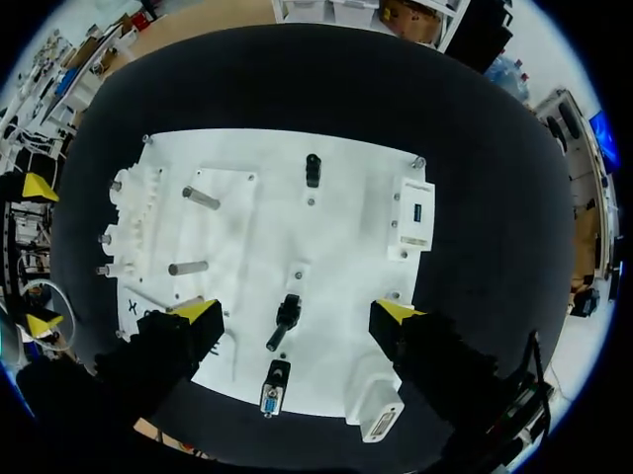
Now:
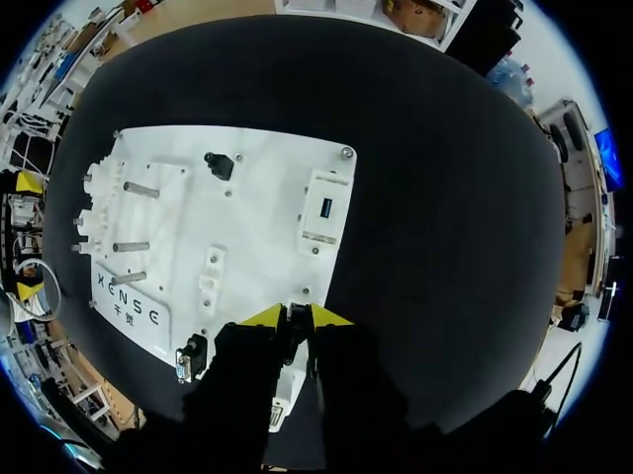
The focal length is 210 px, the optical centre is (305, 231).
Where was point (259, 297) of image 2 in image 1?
[350, 310]
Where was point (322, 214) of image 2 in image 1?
[415, 219]
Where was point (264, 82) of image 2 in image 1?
[321, 89]
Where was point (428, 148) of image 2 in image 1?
[473, 155]
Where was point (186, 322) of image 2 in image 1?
[257, 348]
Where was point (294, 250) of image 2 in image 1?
[383, 257]
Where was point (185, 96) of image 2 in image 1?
[231, 100]
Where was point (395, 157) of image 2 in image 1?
[451, 165]
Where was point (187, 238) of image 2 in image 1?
[260, 253]
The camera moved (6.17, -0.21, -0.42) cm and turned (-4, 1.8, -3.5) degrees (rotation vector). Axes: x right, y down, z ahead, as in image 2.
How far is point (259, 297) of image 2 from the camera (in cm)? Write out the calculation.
In image 1: (350, 310)
Lens distortion: small
Without the rotation = (350, 310) rotated by (4, -1.8, 3.5) degrees = (338, 296)
Parallax in x = 338 - 259 = 79 px
Pixels from centre = 338 - 305 = 33 px
Depth = (focal length × move right - pixels from centre × move ahead) / parallax = (210 × 6.17 - 33 × (-0.42)) / 79 = (1295.7 - (-13.86)) / 79 = 1309.56 / 79 = 16.6 cm
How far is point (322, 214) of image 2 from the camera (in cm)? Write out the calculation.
In image 1: (415, 219)
Lens distortion: too large to triangulate
Depth ≈ 13.7 cm
